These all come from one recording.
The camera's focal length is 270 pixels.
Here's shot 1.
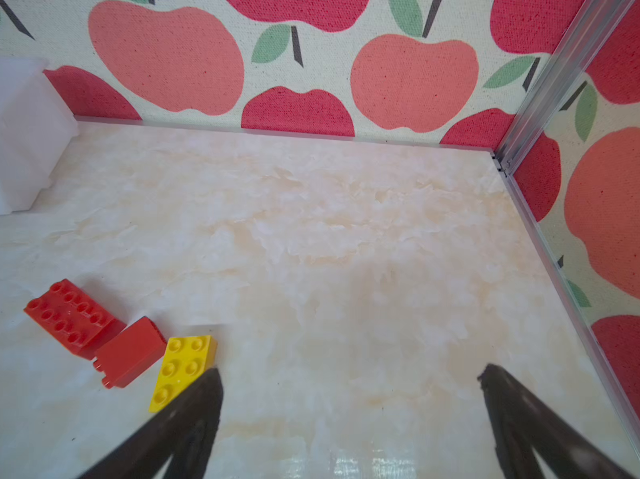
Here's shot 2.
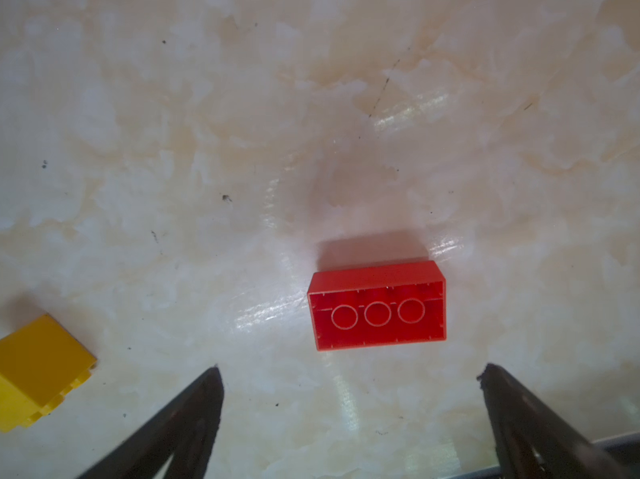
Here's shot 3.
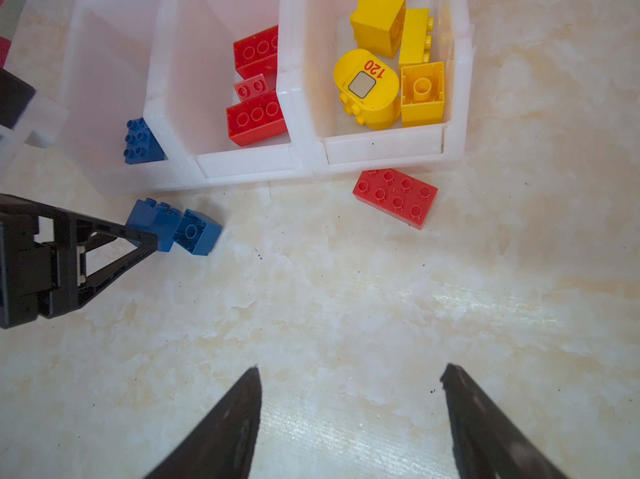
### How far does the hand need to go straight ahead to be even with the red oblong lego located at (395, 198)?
around 5.6 in

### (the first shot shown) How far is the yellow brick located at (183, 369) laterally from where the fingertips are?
5.0 in to the left

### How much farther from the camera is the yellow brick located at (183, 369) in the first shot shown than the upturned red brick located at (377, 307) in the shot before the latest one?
2.8 in

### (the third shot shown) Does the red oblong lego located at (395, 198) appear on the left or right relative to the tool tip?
right

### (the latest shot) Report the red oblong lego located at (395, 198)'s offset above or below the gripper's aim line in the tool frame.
0.6 in up

